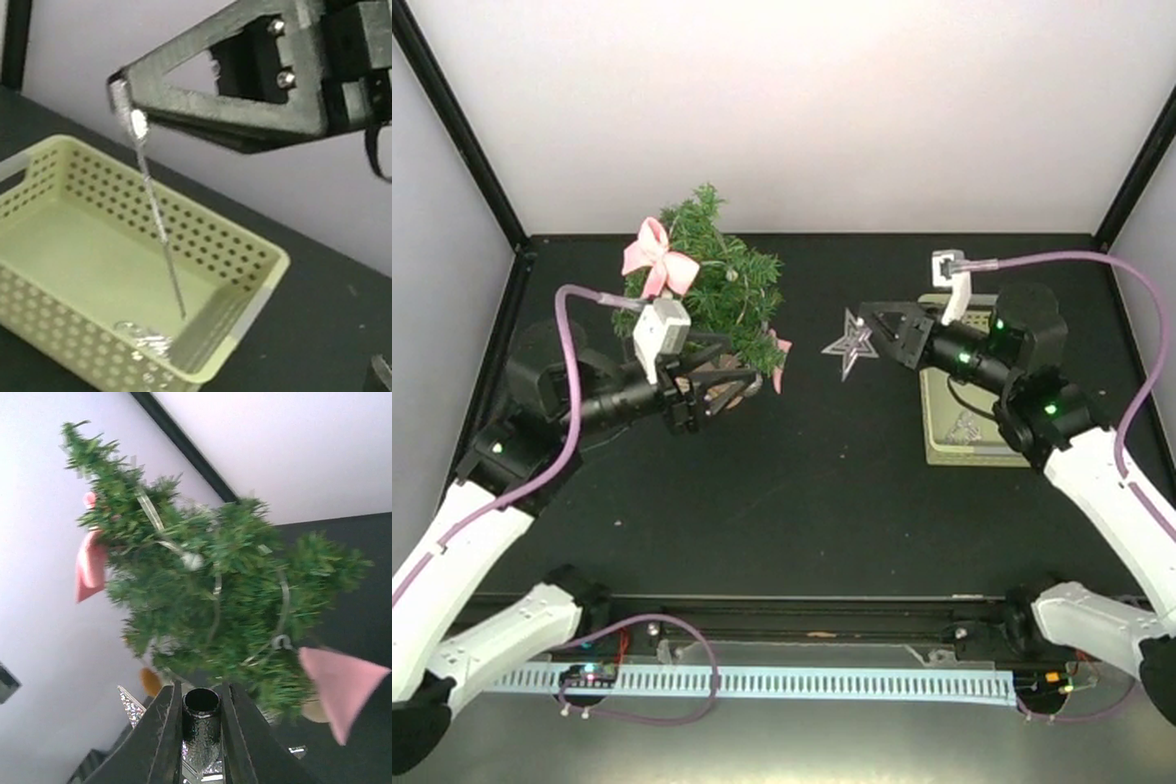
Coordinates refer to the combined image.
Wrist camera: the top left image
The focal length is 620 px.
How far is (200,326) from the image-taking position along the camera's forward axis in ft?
2.051

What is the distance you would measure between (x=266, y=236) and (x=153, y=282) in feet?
0.626

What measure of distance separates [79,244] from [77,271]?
41 mm

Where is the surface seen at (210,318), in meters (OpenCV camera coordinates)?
(0.014, 0.125, 0.636)

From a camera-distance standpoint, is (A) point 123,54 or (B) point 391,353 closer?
(B) point 391,353

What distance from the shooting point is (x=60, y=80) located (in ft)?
3.097

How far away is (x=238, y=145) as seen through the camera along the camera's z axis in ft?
0.892

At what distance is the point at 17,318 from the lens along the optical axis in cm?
54.0

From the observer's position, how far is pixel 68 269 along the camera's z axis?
0.641 m

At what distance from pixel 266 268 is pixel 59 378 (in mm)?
235

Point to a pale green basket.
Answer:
(43, 285)

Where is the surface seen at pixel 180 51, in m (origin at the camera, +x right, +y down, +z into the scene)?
(-0.006, -0.056, 0.238)

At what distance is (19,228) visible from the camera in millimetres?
670

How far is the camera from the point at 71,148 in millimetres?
696

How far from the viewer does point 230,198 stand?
2.767 feet

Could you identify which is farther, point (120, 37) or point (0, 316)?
point (120, 37)

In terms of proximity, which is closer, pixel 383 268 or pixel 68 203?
pixel 68 203

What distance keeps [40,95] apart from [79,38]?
129mm
